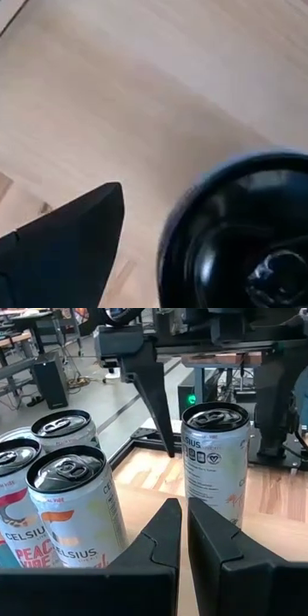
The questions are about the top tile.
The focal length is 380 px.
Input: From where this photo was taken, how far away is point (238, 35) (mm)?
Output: Its depth is about 235 millimetres.
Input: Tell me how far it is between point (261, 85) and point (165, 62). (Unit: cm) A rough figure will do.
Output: I'd say 6 centimetres.
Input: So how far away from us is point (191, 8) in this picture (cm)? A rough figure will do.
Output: It's roughly 24 centimetres from the lens.
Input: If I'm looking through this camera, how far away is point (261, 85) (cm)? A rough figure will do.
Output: About 23 centimetres.
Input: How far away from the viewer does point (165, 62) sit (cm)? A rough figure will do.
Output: Approximately 24 centimetres.
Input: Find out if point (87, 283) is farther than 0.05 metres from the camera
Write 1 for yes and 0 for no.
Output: 1
